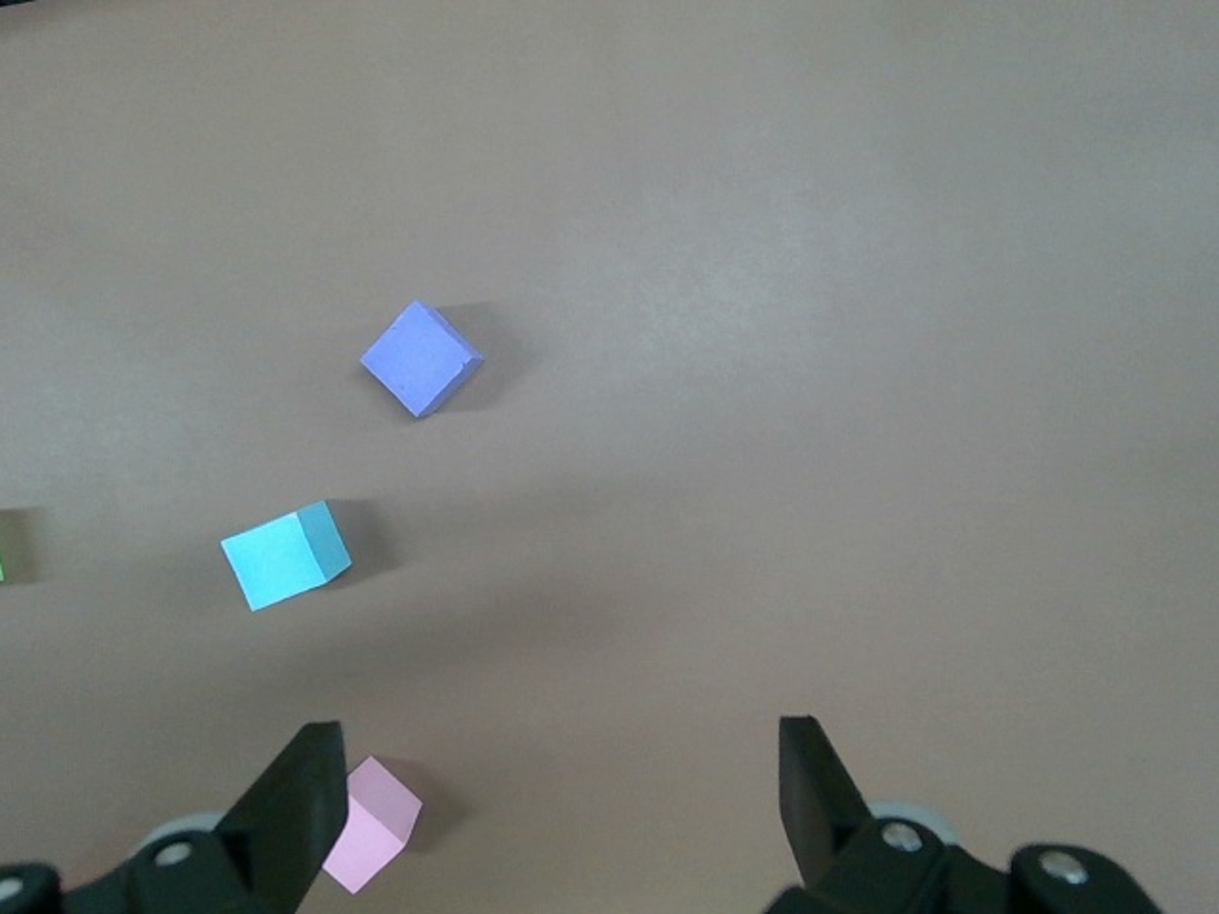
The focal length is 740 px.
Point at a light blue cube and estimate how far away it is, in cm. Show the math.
Position in the image: (294, 553)
Edge pixels: (272, 520), (301, 590)
Size in the image = √((301 - 272)² + (590 - 520)²) = 76 px
Real size ≈ 5.7 cm
Distance from the camera = focal length · real size / size in the image = 740 · 5.7 / 76 = 55.5 cm
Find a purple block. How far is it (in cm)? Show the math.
Position in the image: (421, 357)
Edge pixels: (390, 327), (454, 391)
Size in the image = √((454 - 390)² + (391 - 327)²) = 91 px
Real size ≈ 6.4 cm
Distance from the camera = focal length · real size / size in the image = 740 · 6.4 / 91 = 52.0 cm
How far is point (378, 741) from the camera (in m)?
0.627
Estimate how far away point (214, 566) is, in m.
0.609
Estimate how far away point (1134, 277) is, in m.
0.589
